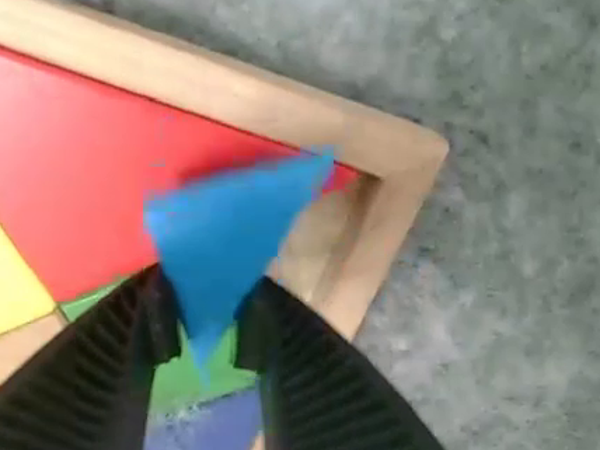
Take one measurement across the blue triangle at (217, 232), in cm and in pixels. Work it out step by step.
Physical size ~ 2.4 cm
Edge pixels: (158, 195), (268, 264)
Apparent size = sqrt((268 - 158)**2 + (264 - 195)**2) = 130 px
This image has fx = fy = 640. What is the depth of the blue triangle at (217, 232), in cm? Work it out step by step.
Depth = focal length * physical size / apparent size = 640 * 2.4 / 130 = 11.8 cm
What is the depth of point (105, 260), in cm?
12.9
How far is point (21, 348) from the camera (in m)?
0.140
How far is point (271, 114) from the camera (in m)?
0.117
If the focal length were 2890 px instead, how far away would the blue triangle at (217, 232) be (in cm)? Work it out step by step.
Depth = focal length * physical size / apparent size = 2890 * 2.4 / 130 = 53.4 cm
